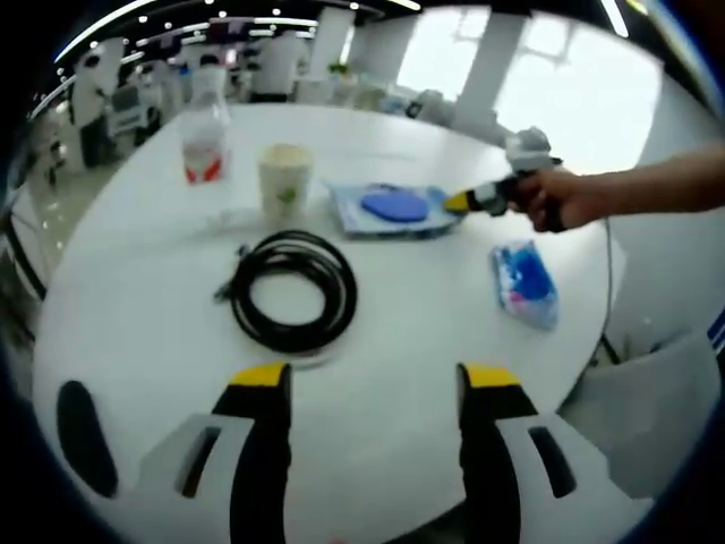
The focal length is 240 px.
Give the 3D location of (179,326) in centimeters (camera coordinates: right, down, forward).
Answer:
(-15.9, 5.0, 14.8)

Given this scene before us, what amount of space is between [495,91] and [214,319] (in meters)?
3.16

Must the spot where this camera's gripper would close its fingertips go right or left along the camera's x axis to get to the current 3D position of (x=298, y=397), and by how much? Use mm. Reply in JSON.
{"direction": "left", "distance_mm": 48}

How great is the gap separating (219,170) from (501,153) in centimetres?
158.6

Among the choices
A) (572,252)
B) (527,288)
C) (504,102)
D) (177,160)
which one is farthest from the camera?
(504,102)

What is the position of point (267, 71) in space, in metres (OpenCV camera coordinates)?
(-1.016, -1.907, 1.624)

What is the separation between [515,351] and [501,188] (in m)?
0.20

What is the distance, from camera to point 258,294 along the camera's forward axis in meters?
0.19

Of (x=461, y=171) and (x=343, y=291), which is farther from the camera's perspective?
(x=461, y=171)

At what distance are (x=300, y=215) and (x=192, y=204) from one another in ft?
0.53

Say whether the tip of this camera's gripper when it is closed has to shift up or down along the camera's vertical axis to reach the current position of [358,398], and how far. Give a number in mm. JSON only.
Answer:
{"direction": "down", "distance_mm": 45}

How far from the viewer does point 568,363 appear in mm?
218

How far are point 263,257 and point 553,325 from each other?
0.36m

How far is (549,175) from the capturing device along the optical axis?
23.0cm

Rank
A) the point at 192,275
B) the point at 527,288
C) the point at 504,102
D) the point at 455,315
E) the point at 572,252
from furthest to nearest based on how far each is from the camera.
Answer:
1. the point at 504,102
2. the point at 572,252
3. the point at 527,288
4. the point at 455,315
5. the point at 192,275

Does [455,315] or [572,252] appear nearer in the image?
[455,315]

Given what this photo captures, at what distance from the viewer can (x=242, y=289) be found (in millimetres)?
174

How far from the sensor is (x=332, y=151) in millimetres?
465

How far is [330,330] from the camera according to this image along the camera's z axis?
17.4 centimetres

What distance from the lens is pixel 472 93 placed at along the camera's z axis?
87.13 inches

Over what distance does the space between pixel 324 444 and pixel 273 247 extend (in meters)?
0.17

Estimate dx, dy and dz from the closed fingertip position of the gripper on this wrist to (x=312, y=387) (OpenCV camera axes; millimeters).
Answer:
(-40, 36, 29)

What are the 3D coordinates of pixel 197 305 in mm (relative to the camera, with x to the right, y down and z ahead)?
(-150, 34, 167)

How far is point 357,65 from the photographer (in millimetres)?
3854

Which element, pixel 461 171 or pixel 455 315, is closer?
pixel 455 315

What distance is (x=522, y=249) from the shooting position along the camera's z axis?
0.31 meters

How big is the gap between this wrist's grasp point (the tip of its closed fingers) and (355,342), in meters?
0.07
